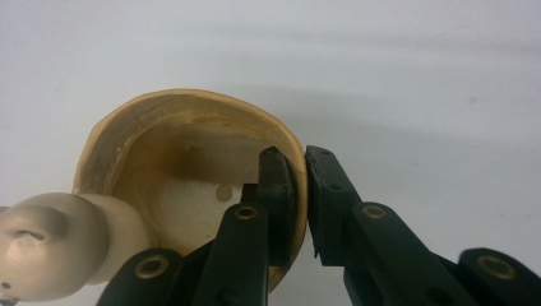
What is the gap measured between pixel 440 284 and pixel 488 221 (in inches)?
5.30

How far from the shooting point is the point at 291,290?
0.16 meters

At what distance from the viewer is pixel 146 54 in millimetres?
205

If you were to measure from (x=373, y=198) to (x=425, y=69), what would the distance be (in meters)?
0.09

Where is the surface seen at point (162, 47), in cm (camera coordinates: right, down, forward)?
(-7.9, -7.7, 20.3)

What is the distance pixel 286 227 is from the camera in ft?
0.26

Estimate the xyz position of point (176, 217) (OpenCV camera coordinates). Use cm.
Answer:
(-4.9, 3.4, 14.5)

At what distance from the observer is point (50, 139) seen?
20.7cm

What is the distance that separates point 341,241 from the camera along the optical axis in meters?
0.08

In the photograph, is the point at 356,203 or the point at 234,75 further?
the point at 234,75

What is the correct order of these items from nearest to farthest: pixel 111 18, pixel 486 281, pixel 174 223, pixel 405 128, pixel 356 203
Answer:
pixel 486 281 < pixel 356 203 < pixel 174 223 < pixel 405 128 < pixel 111 18

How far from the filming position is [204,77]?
7.61 inches

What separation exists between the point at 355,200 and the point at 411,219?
0.331 ft

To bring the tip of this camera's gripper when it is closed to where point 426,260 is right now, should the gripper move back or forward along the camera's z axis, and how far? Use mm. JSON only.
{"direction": "back", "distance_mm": 58}

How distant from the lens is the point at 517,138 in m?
0.15

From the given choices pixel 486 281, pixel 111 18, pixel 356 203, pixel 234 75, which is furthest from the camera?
pixel 111 18

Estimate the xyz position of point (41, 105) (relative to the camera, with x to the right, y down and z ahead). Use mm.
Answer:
(-177, -37, 213)

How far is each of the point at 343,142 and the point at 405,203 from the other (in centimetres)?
4.9

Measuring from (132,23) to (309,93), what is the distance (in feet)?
0.49

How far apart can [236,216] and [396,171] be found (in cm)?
12.3

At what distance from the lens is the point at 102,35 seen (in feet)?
0.70

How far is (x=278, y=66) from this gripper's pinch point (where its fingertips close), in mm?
97

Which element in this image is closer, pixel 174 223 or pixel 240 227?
pixel 240 227

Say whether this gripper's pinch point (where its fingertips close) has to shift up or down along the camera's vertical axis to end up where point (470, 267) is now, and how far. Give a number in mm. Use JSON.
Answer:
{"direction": "down", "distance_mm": 16}

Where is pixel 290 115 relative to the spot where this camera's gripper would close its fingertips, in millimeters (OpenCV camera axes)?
(4, -30, 66)

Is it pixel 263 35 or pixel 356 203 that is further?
pixel 263 35

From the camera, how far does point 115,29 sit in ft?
0.70
